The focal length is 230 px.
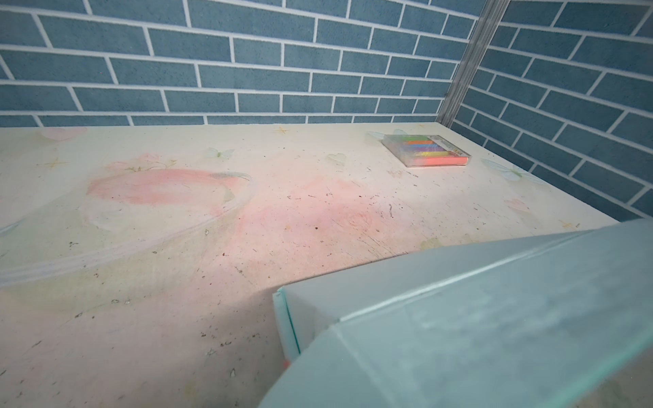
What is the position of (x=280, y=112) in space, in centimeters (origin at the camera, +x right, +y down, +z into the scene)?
(-8.3, -23.0, 51.3)

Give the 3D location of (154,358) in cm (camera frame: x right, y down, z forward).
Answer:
(-11.1, 8.6, 15.5)

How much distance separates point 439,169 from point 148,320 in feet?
1.529

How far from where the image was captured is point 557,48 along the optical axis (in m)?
0.462

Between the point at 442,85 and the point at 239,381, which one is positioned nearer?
the point at 239,381

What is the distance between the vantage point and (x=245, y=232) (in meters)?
0.250

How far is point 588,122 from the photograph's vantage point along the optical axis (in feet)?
1.434

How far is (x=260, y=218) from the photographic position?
27.0cm

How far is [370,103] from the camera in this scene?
585mm

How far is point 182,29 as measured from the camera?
1.227 feet

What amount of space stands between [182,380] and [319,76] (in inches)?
20.92

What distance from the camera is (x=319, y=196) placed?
317mm

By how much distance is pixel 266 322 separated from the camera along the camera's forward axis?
0.597 feet

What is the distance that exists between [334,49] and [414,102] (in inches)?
11.18

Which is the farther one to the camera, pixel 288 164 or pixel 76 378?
pixel 288 164

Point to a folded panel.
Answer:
(476,353)

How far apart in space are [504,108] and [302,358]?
0.739 m
